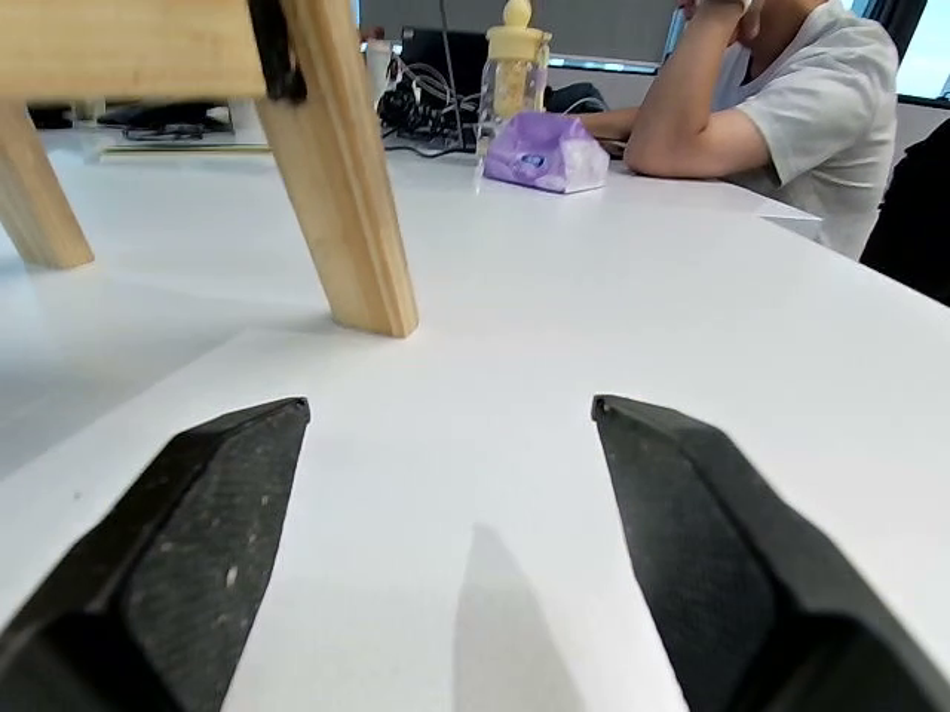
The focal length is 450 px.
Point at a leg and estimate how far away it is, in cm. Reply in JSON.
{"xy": [324, 140], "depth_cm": 15.5}
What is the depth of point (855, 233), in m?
0.711
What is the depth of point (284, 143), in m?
0.161
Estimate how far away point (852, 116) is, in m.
0.601
